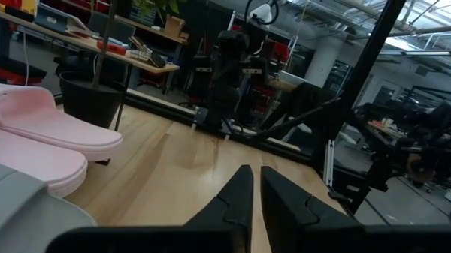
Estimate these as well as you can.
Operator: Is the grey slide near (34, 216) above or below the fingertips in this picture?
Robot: below
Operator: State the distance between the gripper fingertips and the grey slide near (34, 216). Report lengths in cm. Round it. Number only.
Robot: 21
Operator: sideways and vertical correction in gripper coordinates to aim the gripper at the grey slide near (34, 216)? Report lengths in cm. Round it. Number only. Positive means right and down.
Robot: -18, 8
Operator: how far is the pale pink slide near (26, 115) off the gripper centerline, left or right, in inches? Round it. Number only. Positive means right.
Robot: -12
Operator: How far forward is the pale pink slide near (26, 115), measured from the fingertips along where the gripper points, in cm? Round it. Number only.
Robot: 23
